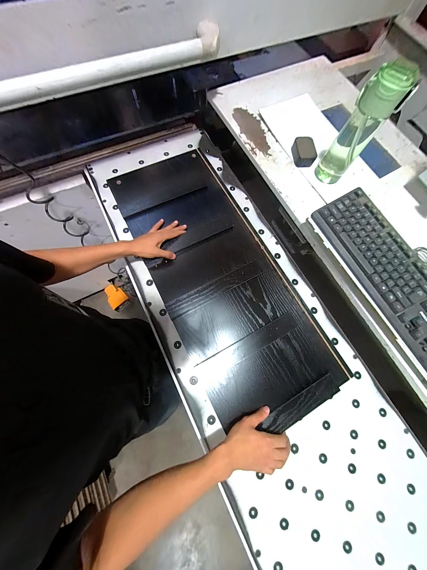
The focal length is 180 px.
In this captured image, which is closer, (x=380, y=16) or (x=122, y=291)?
(x=380, y=16)

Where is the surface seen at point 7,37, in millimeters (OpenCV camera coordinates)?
(-475, -570, 422)

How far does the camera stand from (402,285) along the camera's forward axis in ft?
1.31

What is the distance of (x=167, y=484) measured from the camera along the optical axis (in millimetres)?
334

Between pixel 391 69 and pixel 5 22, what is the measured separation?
0.80 meters

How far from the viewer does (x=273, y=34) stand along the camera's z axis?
659 millimetres

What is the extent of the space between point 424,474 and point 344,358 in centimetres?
29.0

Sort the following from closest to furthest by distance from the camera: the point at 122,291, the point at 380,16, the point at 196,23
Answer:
1. the point at 196,23
2. the point at 380,16
3. the point at 122,291

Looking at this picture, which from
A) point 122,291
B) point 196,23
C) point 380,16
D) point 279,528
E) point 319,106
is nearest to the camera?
point 279,528

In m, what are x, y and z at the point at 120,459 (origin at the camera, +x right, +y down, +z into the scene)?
(-0.555, 1.042, 1.095)

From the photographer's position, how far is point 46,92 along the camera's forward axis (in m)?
0.40

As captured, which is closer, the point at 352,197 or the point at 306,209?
the point at 352,197

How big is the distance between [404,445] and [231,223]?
0.74m

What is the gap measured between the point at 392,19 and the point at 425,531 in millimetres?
1675

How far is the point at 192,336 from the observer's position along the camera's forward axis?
1.617 ft

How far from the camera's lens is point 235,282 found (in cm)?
52.8

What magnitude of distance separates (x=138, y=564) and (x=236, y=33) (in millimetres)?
2494

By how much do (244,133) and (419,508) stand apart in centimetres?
106.5

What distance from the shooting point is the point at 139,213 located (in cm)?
57.7

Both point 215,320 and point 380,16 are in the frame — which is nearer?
point 215,320

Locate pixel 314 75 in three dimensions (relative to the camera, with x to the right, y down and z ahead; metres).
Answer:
(0.364, -0.752, 0.658)

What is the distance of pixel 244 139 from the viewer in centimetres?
56.9

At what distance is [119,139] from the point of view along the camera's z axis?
2.298 ft
